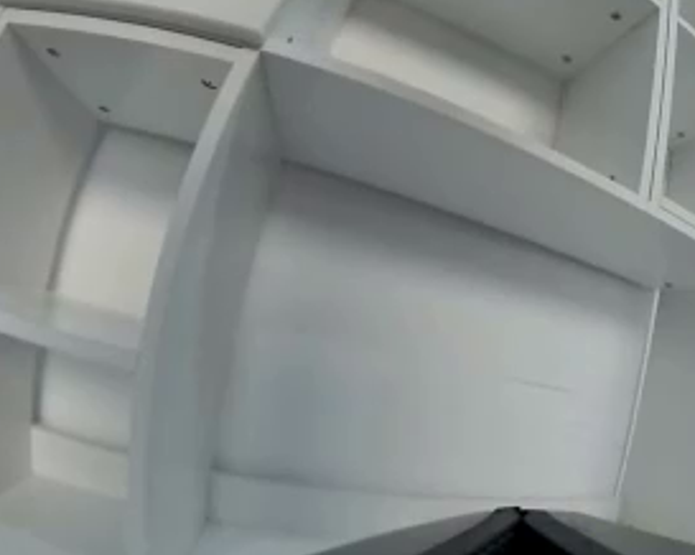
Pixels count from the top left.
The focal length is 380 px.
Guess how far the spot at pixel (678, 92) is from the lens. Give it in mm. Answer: approx. 451 mm
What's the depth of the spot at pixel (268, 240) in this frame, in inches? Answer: approx. 21.7 in
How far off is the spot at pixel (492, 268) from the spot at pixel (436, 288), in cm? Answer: approx. 9.6 cm
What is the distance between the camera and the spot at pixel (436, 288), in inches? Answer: approx. 21.8 in
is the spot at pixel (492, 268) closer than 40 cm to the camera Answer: no
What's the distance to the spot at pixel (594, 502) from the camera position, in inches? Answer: approx. 20.0 in
